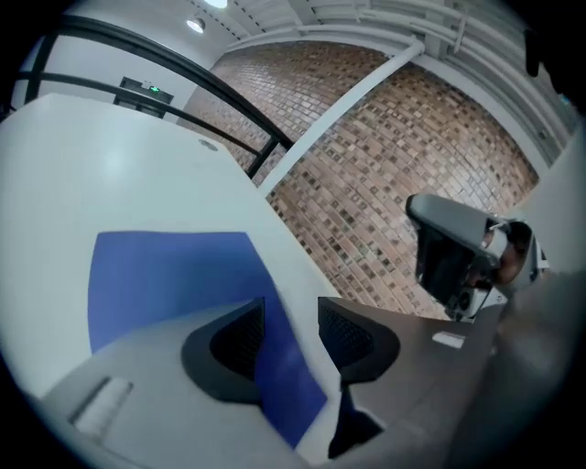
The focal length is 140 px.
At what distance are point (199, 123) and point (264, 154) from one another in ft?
1.61

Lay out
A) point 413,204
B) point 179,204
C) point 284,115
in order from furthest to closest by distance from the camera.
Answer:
point 284,115, point 179,204, point 413,204

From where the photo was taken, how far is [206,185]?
220 mm

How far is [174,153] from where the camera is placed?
0.21 meters

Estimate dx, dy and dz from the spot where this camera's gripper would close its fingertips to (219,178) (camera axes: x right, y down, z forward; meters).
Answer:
(-0.168, -0.171, 0.156)

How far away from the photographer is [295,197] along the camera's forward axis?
3.402 ft

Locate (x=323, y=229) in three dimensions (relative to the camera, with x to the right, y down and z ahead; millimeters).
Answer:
(208, -22, 941)

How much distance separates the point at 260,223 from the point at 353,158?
0.87 meters

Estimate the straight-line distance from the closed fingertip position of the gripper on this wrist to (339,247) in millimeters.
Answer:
836

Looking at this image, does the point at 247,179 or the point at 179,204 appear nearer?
the point at 179,204

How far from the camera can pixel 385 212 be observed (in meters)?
0.75

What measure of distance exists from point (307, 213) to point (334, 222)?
0.688ft

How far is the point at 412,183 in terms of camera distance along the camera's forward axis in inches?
25.75

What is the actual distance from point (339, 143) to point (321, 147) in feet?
0.43

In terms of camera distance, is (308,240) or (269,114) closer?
(308,240)

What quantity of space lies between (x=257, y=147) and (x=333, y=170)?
833 mm

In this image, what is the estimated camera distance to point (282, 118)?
1.08m

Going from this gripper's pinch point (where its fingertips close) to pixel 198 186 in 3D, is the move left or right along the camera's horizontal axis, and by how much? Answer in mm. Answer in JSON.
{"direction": "left", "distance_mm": 170}

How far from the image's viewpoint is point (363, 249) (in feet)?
2.67

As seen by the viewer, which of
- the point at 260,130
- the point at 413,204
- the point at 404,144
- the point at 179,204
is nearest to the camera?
the point at 413,204

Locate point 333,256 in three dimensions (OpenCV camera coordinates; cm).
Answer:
(27.2, 15.9, 91.0)

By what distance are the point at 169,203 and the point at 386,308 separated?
1105mm

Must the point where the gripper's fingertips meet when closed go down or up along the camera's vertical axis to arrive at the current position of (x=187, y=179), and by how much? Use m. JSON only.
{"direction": "up", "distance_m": 0.143}

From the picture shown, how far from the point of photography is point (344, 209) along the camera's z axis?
2.843ft

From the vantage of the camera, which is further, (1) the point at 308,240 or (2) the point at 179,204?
(1) the point at 308,240

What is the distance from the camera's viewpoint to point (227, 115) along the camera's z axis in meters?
1.52

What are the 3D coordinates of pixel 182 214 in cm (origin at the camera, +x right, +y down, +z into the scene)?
(-14.2, -2.3, 14.9)
